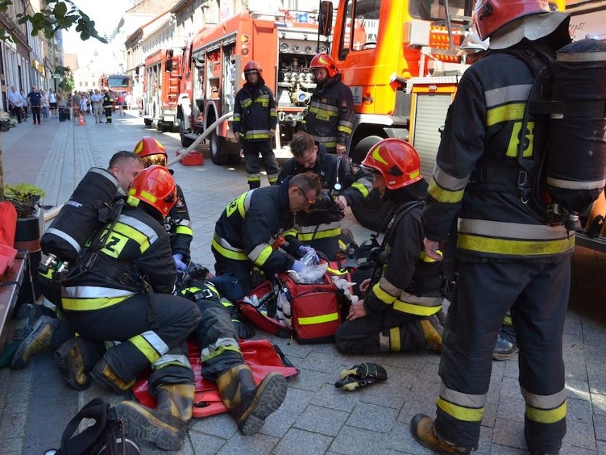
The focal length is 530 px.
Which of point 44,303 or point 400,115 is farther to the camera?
point 400,115

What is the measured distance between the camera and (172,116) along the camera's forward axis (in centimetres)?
1873

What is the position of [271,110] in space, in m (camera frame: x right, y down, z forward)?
(-0.47, -1.78, 8.01)

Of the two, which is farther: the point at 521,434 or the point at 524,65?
the point at 521,434

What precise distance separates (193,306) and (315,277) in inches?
39.9

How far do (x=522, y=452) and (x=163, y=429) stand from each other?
5.60 ft

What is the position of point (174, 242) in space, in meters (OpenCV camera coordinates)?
(-0.99, 0.11, 4.03)

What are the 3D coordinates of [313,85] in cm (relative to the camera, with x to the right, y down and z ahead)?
(20, -279, 1038)

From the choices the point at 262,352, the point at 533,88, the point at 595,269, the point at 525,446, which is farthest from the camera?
the point at 595,269

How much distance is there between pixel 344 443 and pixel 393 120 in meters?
4.22

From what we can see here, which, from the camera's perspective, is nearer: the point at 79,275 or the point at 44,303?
the point at 79,275

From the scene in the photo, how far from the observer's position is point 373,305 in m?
3.30

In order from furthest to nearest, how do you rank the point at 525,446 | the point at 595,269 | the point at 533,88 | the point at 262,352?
the point at 595,269 → the point at 262,352 → the point at 525,446 → the point at 533,88

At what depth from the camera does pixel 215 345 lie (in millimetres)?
2988

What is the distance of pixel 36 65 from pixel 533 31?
44.6 metres

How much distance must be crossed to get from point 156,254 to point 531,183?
1858 millimetres

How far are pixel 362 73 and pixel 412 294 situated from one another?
3.89 metres

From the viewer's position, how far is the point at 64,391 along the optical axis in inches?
116

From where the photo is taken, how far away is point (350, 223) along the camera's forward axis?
7109 millimetres

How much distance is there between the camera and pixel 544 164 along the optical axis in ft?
7.19

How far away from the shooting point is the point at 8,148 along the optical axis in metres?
14.2

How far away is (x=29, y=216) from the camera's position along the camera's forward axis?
13.7 ft

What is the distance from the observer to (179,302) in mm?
2955
